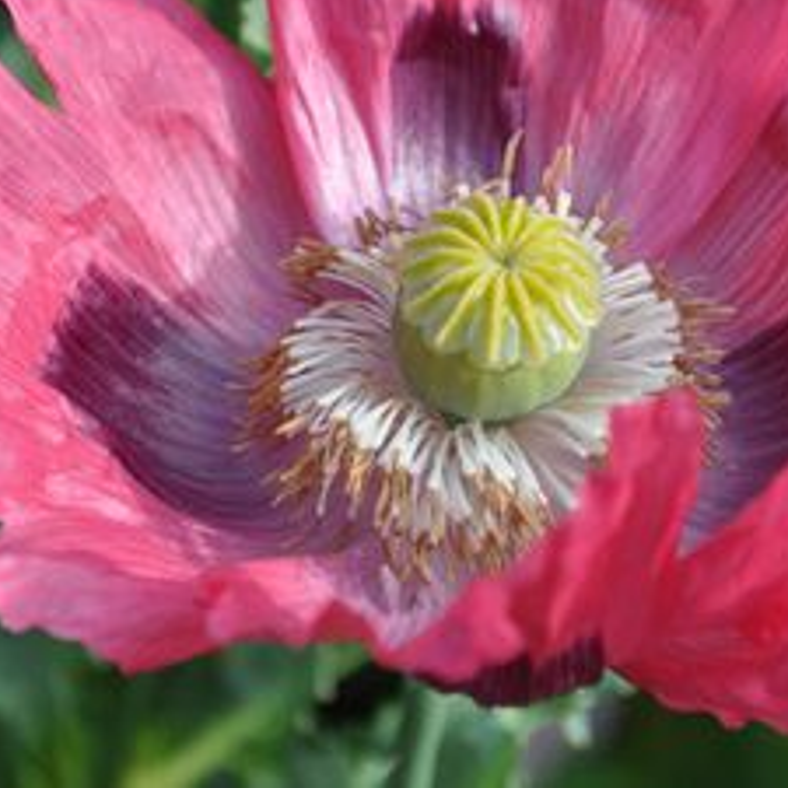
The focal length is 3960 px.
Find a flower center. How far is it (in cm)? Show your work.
Pixel: (495, 306)
Edge pixels: (464, 418), (523, 201)
Apparent span = sqrt((523 - 464)^2 + (418 - 201)^2) = 225 px
True span: about 1.7 cm
Depth = focal length * true span / apparent span = 3960 * 1.7 / 225 = 29.9 cm
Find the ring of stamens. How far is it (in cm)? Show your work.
Pixel: (425, 436)
Edge pixels: (274, 478), (663, 278)
Apparent span = sqrt((663 - 274)^2 + (478 - 278)^2) = 437 px
True span: about 3.4 cm
Depth = focal length * true span / apparent span = 3960 * 3.4 / 437 = 30.8 cm
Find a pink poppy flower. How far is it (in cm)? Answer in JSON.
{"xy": [474, 264], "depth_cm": 30.3}
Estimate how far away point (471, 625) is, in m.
0.255
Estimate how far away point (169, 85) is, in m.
0.296
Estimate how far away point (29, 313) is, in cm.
29.0
